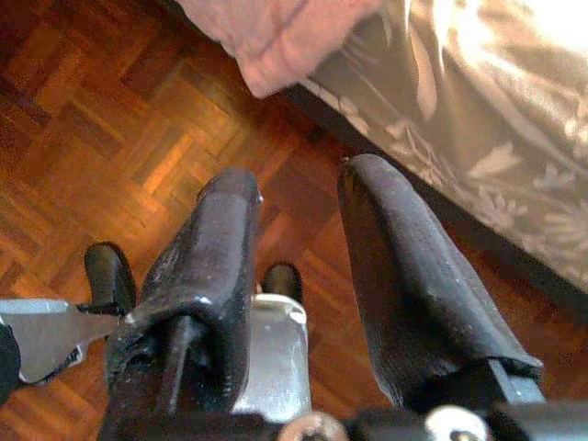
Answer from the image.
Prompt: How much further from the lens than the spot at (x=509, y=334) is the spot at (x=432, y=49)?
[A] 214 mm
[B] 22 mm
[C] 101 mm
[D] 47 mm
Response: [A] 214 mm

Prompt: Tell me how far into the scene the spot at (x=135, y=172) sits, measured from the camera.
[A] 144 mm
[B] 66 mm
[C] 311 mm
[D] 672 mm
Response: [D] 672 mm

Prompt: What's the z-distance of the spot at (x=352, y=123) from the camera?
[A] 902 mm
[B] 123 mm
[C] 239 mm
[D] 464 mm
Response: [D] 464 mm

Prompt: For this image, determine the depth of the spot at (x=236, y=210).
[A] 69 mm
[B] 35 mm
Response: [A] 69 mm

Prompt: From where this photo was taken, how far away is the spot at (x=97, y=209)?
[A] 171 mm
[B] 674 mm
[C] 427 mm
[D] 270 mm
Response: [B] 674 mm

